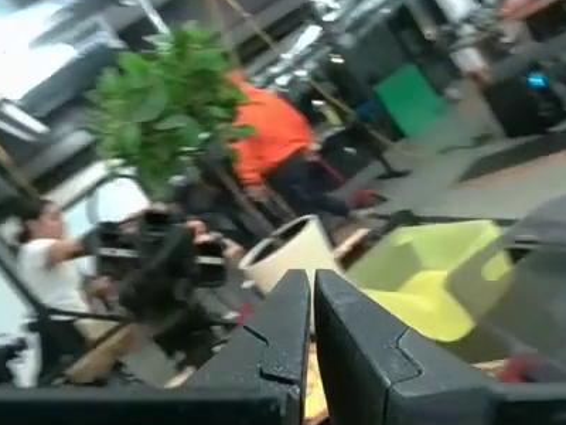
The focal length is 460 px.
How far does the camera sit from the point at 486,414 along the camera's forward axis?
3.6 centimetres

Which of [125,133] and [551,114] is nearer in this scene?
[125,133]

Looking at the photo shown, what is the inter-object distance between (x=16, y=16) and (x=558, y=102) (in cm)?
371.2

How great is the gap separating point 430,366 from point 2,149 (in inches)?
147.38

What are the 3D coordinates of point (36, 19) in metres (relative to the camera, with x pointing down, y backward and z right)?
(-1.320, -3.102, -1.686)

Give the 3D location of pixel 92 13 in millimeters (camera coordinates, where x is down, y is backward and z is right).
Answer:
(-1476, -3384, -1412)

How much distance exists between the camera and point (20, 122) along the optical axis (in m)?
3.275

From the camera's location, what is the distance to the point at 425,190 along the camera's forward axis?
11.196 ft

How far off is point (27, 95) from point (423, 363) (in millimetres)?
3915

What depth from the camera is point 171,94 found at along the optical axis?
582 millimetres

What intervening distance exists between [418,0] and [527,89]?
55.00 inches

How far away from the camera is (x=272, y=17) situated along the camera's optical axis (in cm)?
365.2

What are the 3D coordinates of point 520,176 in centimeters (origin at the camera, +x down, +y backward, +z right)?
(-20.5, -262.8, 134.7)

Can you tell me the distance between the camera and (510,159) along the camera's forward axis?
2907 mm

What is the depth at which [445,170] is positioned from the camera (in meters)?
3.504

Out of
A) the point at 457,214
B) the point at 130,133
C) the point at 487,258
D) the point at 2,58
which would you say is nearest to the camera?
the point at 487,258

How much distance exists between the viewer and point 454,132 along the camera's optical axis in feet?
13.206

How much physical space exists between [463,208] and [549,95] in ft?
3.955

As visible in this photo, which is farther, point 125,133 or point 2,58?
point 2,58

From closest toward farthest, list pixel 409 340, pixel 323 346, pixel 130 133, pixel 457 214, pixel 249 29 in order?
pixel 409 340, pixel 323 346, pixel 130 133, pixel 457 214, pixel 249 29

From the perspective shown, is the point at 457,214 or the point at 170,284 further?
the point at 457,214

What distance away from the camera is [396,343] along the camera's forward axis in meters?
0.069

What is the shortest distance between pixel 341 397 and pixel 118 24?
3871mm
